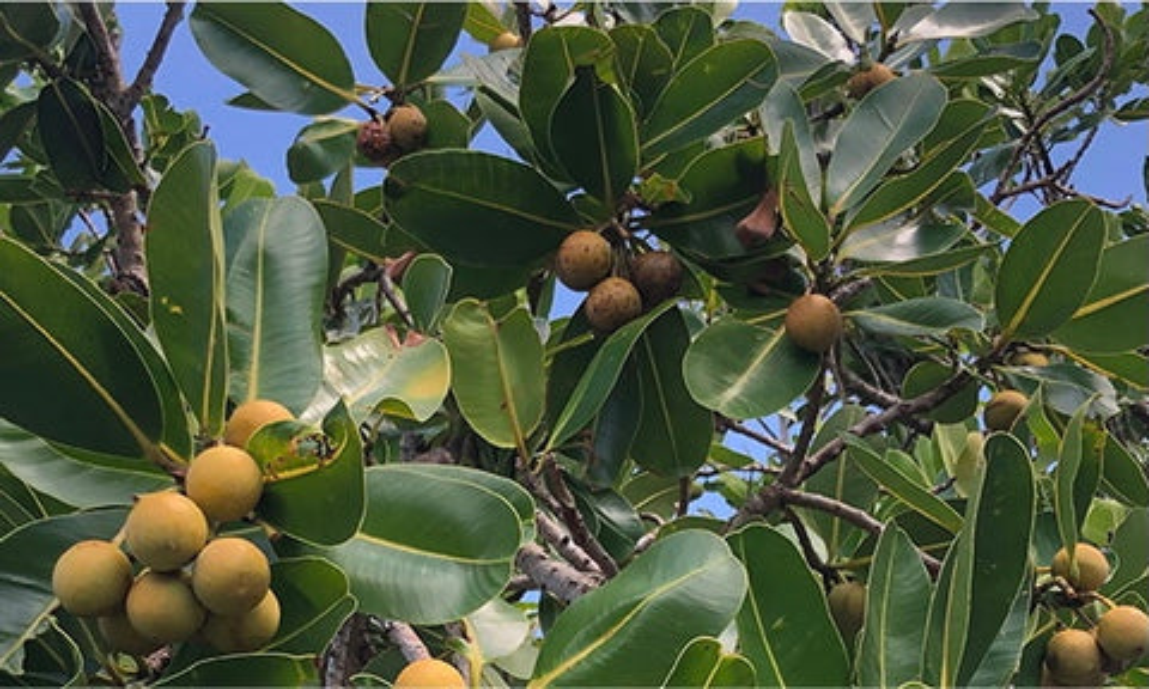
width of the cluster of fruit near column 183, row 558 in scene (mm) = 78
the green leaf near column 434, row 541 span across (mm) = 73
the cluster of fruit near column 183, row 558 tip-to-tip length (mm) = 123
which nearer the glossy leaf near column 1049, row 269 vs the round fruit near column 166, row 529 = round fruit
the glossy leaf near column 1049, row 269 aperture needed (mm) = 53
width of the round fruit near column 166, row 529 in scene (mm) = 34
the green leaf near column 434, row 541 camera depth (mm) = 917
